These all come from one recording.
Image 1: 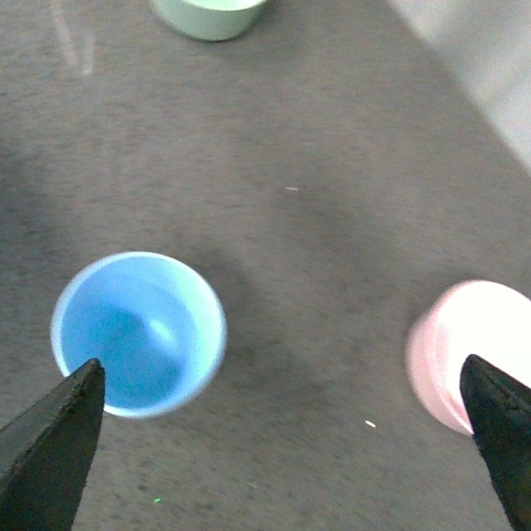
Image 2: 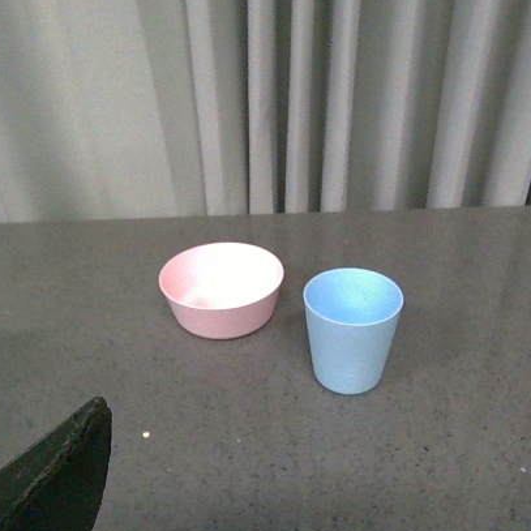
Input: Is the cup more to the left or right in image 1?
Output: left
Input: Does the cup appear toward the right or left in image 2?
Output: right
